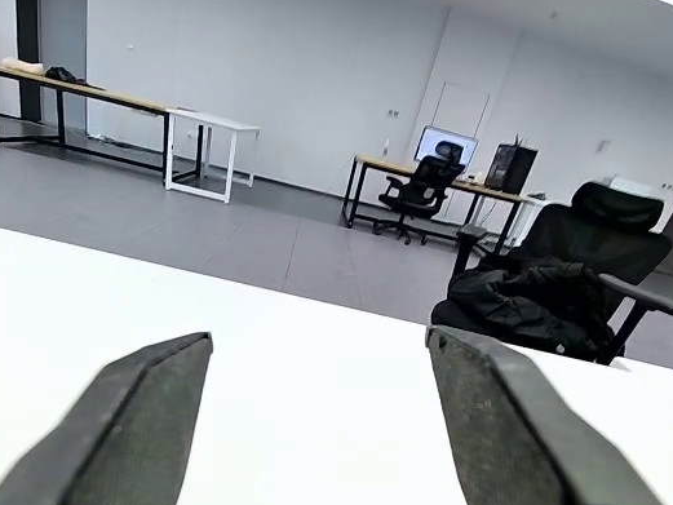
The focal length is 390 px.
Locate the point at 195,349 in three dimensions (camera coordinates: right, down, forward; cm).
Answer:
(-3.3, 2.3, 8.9)

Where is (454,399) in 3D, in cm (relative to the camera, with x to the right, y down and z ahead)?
(2.6, 3.2, 8.3)

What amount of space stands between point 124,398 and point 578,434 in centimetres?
7.2

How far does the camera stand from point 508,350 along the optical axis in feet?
0.248

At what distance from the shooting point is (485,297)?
3.240ft

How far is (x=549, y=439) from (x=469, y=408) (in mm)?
21

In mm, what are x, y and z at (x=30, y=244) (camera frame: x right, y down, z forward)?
(-361, -9, 462)

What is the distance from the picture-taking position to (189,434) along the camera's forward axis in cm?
8.2

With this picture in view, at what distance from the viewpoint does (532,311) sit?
97.0cm

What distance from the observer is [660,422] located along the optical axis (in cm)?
41.0

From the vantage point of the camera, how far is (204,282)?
1.599ft

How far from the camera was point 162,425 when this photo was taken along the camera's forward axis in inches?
2.81

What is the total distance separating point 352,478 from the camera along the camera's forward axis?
0.249 meters

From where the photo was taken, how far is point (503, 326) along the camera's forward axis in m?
0.958
